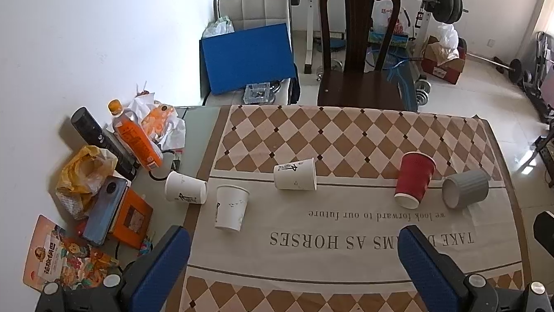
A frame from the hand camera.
**Question:** If the image centre were the origin and the x-axis pointed right, would the red cup at <417, 166>'s x value be negative or positive?
**Answer:** Positive

**Question:** Scanning the image right to left, which of the grey ribbed cup at <465, 188> or the white cup at <232, 198> would the arm reach last?
**Answer:** The white cup

**Question:** To help someone find the grey ribbed cup at <465, 188>, should I tell them to look right of the white cup at <232, 198> in the image?
**Answer:** Yes

**Question:** Which of the image's two halves, right or left, should you print if you want the red cup at <417, 166> in the print?
**Answer:** Right

